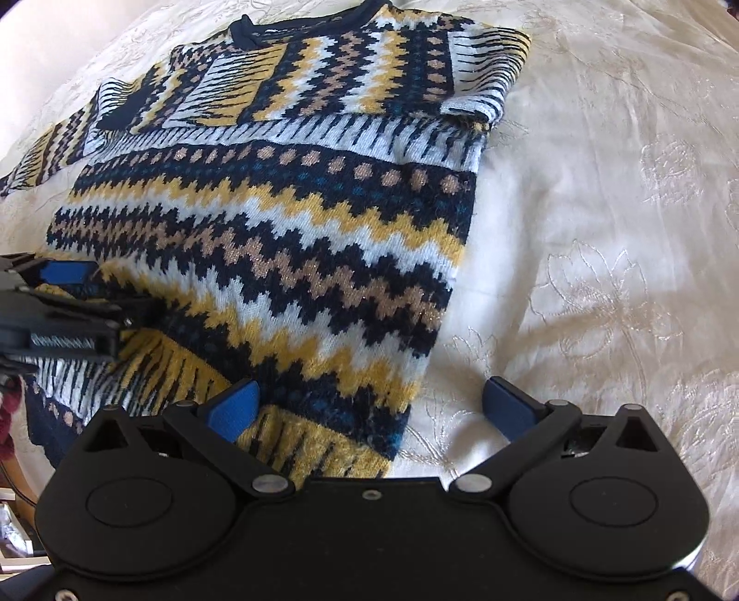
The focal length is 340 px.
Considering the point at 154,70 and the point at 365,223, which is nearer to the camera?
the point at 365,223

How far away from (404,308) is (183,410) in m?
0.09

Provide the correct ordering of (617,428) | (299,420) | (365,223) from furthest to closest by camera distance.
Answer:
1. (365,223)
2. (299,420)
3. (617,428)

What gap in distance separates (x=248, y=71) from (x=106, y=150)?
17.6cm

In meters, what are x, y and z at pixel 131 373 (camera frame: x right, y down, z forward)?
(-0.136, 0.039, 0.154)

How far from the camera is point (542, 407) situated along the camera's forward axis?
8.5cm

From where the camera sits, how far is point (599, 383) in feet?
0.37

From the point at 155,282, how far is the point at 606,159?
0.894 feet

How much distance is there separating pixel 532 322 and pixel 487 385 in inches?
1.36

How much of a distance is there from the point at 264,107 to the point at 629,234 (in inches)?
9.35

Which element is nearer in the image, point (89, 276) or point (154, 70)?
point (89, 276)

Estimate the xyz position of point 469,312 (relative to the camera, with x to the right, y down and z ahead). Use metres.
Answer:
(0.039, 0.004, 0.138)

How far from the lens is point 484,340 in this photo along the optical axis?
131 mm

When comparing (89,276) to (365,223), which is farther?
(89,276)

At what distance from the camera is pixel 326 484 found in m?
0.06

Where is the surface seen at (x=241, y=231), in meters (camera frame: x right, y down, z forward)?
(-0.070, -0.038, 0.167)

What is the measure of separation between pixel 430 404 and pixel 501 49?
241 millimetres

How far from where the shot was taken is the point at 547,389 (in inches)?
4.64

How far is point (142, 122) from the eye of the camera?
24.0cm

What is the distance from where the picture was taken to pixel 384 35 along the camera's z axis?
0.22m

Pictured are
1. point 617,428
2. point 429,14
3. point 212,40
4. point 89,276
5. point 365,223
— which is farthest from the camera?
point 212,40

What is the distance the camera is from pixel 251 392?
0.12m

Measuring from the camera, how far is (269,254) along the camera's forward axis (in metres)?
0.16
